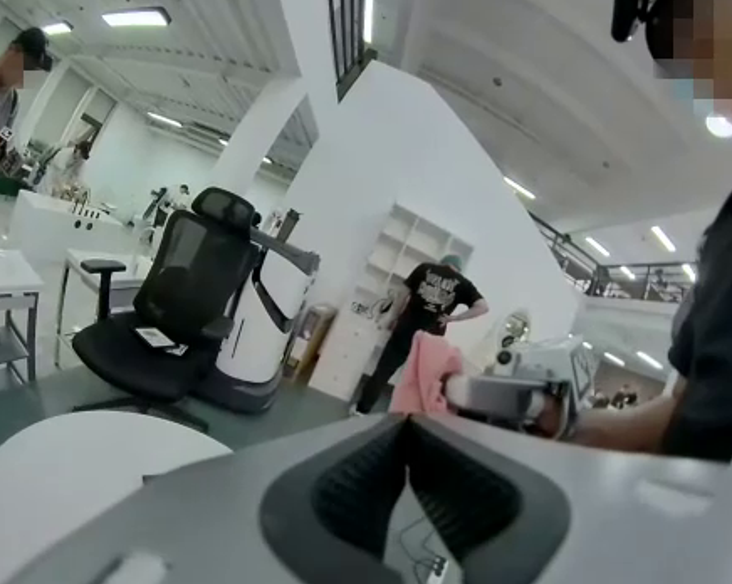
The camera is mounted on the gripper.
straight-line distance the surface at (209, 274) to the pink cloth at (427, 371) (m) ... 1.40
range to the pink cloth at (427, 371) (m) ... 0.17
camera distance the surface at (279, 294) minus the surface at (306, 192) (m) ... -1.26
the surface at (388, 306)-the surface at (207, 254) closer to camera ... surface at (207, 254)
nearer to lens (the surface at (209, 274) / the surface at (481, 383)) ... surface at (481, 383)
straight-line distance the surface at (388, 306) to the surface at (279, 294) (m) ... 1.11
